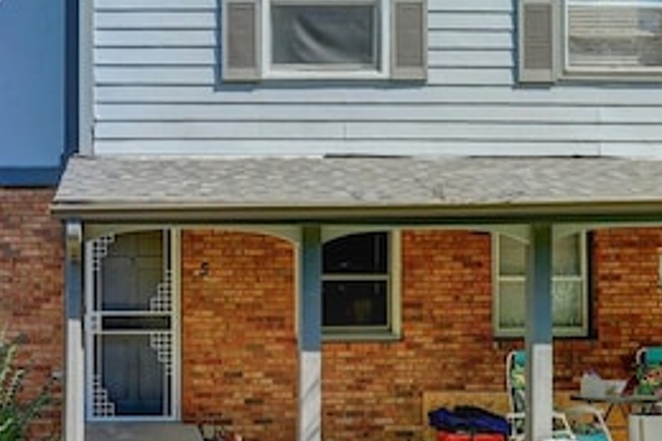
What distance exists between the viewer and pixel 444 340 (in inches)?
406

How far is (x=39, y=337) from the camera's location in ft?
29.6

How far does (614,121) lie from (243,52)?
4152 millimetres

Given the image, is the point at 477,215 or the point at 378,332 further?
the point at 378,332

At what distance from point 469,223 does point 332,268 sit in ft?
7.45

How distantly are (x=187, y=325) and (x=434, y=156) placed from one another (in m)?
3.31

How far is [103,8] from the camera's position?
897 centimetres

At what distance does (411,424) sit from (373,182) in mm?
3166

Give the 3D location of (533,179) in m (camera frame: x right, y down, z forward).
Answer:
(1.92, -0.41, 9.11)

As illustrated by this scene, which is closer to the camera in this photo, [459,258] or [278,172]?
[278,172]

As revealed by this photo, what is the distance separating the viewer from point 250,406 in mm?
9734

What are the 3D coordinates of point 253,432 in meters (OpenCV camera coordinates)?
(-0.91, 2.40, 9.73)

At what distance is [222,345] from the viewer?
969cm

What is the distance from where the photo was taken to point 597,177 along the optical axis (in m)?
9.27

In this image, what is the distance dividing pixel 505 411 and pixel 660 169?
3102 mm

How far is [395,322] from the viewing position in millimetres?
10232

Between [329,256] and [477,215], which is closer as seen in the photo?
[477,215]

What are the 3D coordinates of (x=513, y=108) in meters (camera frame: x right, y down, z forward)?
(1.91, -1.23, 9.99)

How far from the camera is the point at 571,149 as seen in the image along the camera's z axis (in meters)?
10.1

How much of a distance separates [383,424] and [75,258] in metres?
4.29

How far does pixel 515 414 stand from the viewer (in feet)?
32.2
